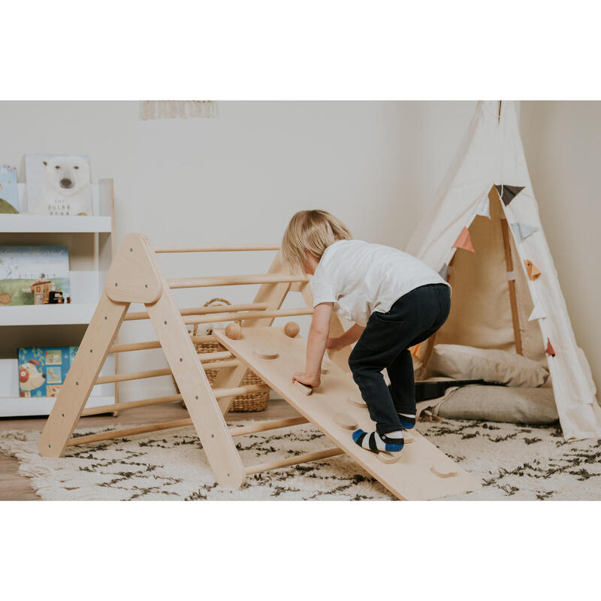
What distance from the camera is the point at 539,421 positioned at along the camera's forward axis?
99.4 inches

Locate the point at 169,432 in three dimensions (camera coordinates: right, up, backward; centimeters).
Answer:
(-50, -50, -246)

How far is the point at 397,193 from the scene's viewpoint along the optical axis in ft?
10.9

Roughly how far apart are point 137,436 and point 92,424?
0.39 m

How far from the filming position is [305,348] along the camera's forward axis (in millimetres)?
2178

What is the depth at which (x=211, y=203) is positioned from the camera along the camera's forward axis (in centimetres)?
314

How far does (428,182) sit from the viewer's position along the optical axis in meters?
3.33

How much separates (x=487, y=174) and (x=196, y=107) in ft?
4.59

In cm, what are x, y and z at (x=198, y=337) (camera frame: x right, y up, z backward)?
(-36, -13, -227)

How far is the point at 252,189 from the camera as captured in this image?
3.17 meters

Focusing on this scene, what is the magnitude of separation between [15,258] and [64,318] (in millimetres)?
394

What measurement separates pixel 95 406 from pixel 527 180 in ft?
6.81

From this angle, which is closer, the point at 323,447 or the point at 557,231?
the point at 323,447

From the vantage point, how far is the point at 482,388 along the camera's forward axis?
2711 mm

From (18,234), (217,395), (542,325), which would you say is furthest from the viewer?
(18,234)

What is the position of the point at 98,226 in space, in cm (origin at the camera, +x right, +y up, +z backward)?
(-87, 32, -280)

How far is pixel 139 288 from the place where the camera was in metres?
1.88

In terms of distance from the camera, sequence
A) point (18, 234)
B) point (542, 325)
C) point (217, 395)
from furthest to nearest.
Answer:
point (18, 234) > point (542, 325) > point (217, 395)

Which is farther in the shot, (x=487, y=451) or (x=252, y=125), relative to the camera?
(x=252, y=125)

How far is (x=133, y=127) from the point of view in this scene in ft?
10.00

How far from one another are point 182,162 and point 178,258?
18.1 inches

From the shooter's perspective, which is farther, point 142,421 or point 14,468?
point 142,421

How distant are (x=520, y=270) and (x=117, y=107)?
1.98 metres
